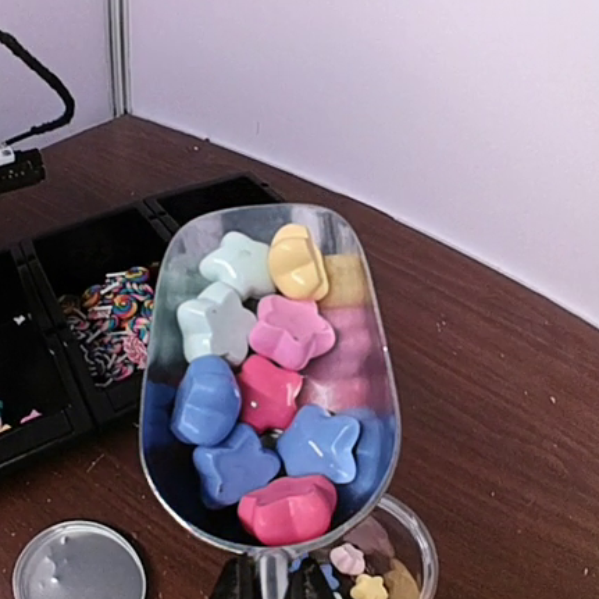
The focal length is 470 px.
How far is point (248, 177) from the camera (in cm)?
46.2
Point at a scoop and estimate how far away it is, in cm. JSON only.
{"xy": [349, 380], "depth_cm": 12.0}
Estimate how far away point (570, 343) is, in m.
0.45
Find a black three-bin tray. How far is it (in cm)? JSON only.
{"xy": [10, 321], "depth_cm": 39.8}
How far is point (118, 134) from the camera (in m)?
0.71
